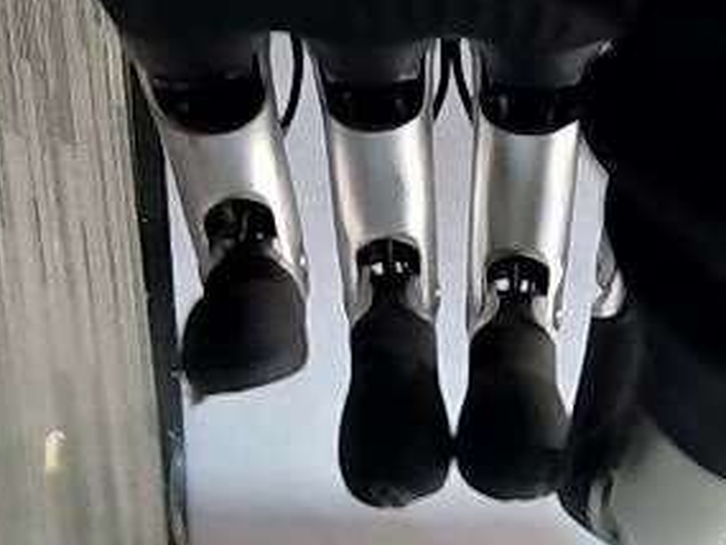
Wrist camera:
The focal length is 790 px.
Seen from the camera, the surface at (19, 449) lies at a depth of 103.4 centimeters.
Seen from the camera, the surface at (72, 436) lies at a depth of 112.3 centimeters.
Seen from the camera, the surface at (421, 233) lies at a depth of 14.6 centimeters.
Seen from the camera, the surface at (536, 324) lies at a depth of 12.9 centimeters.
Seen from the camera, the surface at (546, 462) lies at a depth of 11.6 centimeters.
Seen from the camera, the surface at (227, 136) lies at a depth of 12.8 centimeters.
